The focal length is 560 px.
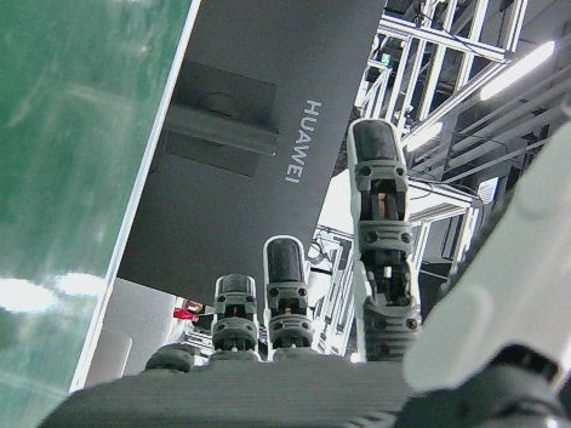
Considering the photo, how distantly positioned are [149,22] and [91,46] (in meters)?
0.060

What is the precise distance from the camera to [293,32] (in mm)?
677

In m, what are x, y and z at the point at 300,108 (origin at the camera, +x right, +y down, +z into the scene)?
(0.018, -0.131, 0.701)

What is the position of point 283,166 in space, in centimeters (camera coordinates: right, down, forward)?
(-0.3, -6.0, 72.2)

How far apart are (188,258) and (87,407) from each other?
0.697 metres

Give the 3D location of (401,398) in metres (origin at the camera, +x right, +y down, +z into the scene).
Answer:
(0.017, 0.027, 0.084)

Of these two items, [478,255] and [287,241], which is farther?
[287,241]

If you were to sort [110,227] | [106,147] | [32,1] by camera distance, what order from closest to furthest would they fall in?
[32,1] → [106,147] → [110,227]

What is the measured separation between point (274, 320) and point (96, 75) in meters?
0.120

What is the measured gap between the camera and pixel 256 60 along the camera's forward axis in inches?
27.10

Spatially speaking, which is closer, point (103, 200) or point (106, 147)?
point (106, 147)

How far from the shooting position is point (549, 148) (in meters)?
0.075

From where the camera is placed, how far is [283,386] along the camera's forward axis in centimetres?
8.7

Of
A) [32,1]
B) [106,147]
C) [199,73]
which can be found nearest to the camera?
[32,1]

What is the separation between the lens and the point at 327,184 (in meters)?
0.731

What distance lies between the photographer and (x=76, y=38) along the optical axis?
0.436 ft

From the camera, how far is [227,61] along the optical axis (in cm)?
69.2

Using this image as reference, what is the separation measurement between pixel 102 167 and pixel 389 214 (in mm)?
99

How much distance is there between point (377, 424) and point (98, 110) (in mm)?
127

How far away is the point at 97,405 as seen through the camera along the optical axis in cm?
8.2

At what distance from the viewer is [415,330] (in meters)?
0.171

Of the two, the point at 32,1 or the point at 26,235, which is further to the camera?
the point at 26,235

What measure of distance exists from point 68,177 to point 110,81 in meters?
0.034
